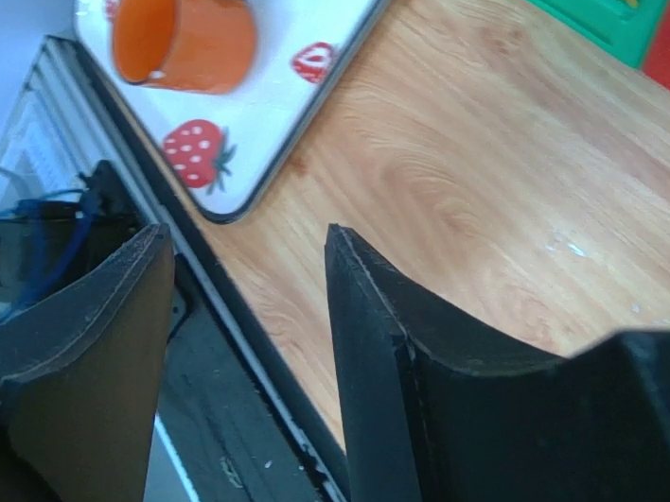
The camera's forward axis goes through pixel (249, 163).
1. What is the vector from the point where the gripper's fingertips close together to the orange mug? Camera axes: x right, y down, z forward. Unit: centimeters.
(-4.6, -10.5, 28.8)
